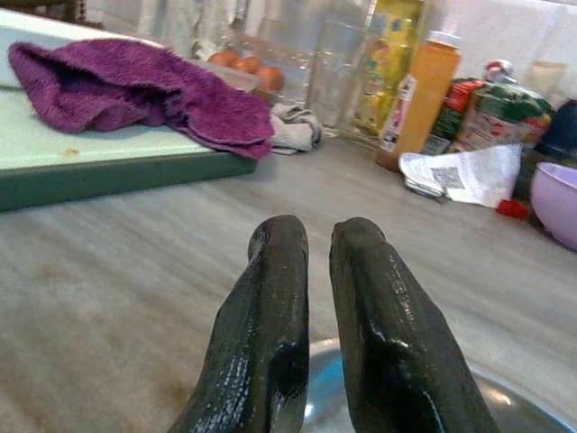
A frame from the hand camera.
Point 486,294 farther than point 78,409 by?
Roughly 13.5 centimetres.

How far does point 135,354 lie from the point of view of this shot?
The camera is 14.2 centimetres from point 135,354.

Estimate depth: point 508,27.
Point 508,27 sits about 50.7 centimetres away.

How far back from the lens is point 146,140?
Point 146,140 sits about 27.8 centimetres away.

How much distance separates the camera from point 538,30?
49.3 centimetres or so.

Determine whether point 491,44 is located at a distance greater than 40 centimetres from the camera.
yes

Measure the straight-line distance from point 538,30 to point 491,44.
Somewhere around 5.5 centimetres.

